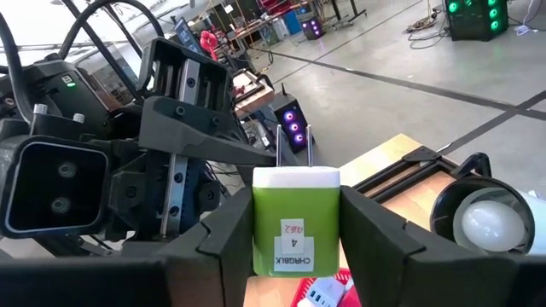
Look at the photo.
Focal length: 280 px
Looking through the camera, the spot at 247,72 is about 252 cm away.
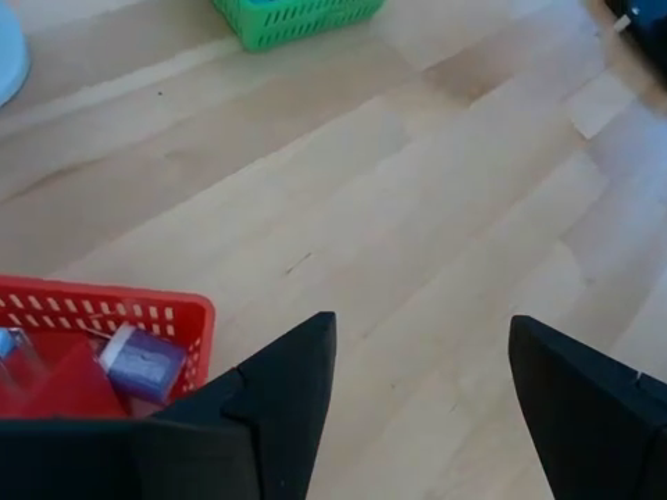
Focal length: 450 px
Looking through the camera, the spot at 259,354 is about 8 cm away.
